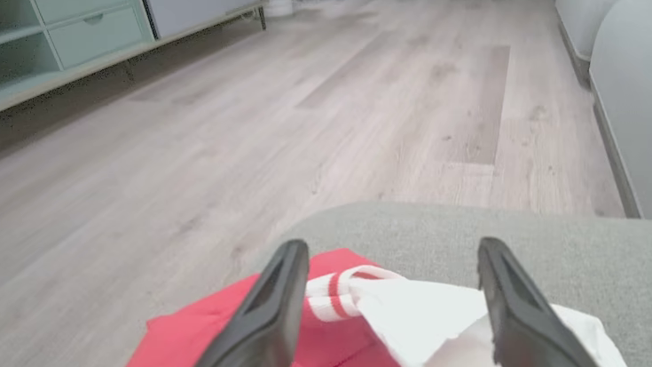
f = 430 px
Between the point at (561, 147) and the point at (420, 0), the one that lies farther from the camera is the point at (420, 0).
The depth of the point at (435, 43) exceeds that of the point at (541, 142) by 1.01 meters.
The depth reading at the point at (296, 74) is 1.93 meters.
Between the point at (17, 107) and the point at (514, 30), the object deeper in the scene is the point at (514, 30).
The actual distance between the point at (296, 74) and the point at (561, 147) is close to 1.16 meters.
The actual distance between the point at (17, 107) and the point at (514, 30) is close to 2.31 meters.
